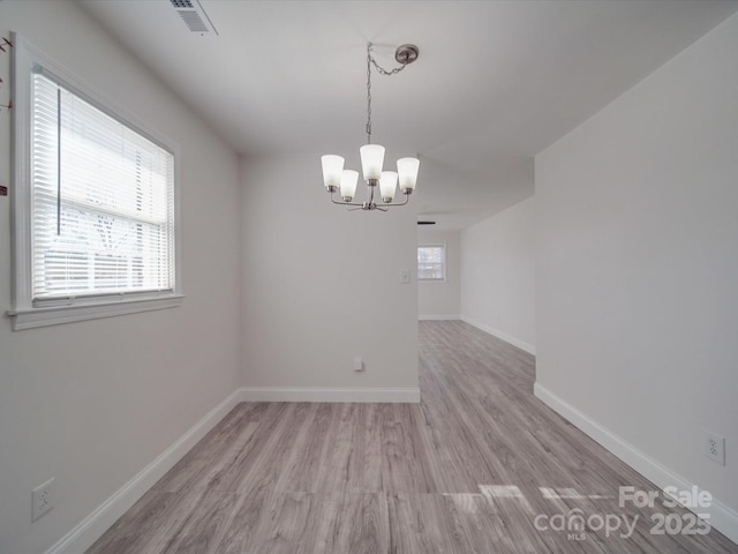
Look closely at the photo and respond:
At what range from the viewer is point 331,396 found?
297cm

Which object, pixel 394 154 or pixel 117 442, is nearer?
pixel 117 442

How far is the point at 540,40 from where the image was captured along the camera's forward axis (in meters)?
1.55

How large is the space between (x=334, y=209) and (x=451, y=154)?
51.3 inches

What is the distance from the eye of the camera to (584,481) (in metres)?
1.81

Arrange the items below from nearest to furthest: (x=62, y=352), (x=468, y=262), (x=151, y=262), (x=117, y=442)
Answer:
1. (x=62, y=352)
2. (x=117, y=442)
3. (x=151, y=262)
4. (x=468, y=262)

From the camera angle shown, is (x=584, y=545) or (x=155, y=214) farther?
(x=155, y=214)

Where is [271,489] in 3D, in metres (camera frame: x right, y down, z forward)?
(-0.57, 1.25, 1.74)

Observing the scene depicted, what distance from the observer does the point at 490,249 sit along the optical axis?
20.9 feet

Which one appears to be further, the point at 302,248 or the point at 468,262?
the point at 468,262

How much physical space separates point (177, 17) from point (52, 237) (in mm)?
1168

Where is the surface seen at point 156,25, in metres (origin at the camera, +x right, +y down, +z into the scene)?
(-1.06, -1.25, 1.48)

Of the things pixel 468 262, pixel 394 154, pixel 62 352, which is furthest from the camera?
pixel 468 262

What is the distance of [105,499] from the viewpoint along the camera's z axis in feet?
4.88

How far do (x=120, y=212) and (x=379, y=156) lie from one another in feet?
4.66

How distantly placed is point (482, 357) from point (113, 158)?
4.71m

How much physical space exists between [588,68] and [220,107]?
2.43m

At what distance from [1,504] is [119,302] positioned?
33.0 inches

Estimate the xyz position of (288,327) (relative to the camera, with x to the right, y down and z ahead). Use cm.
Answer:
(-81, 51, 300)

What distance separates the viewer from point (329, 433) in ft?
7.80

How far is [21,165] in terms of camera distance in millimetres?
1124

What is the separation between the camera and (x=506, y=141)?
8.90 ft

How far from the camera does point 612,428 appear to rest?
2.13 meters
